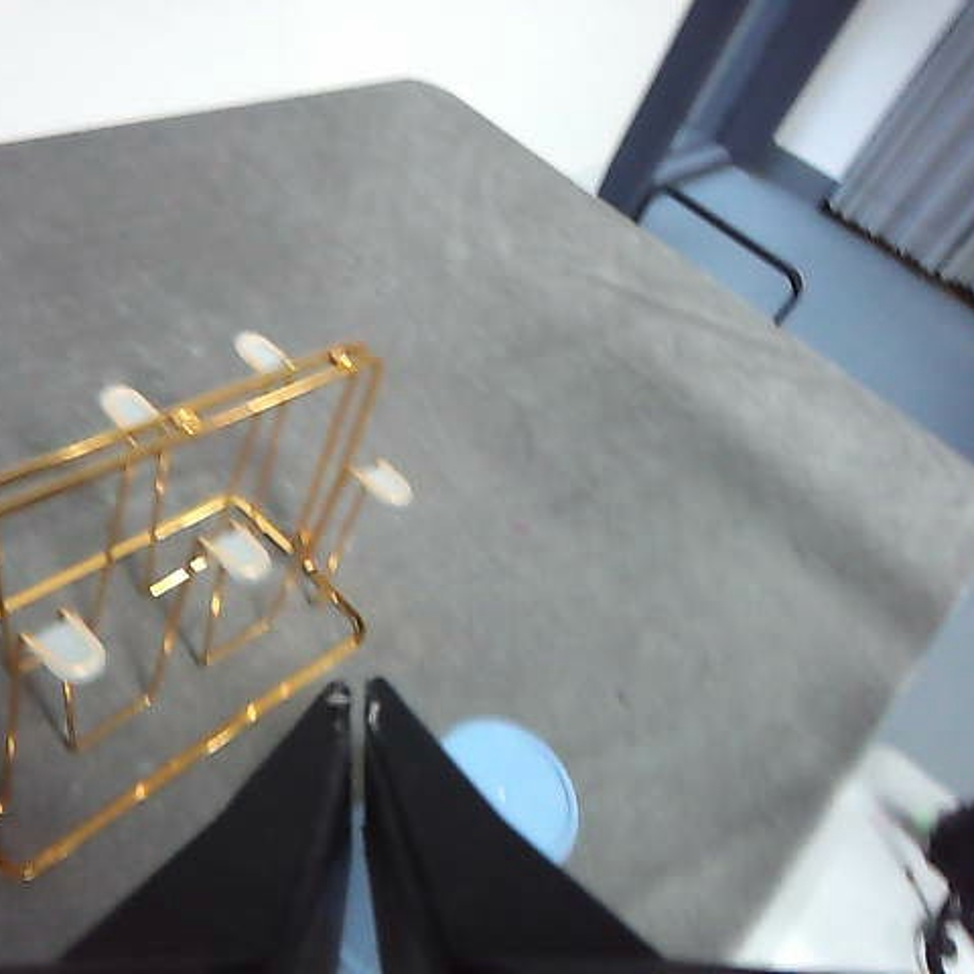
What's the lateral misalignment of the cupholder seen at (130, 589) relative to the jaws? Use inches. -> 5.1 in left, more or less.
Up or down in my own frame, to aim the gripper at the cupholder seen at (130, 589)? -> It's down.
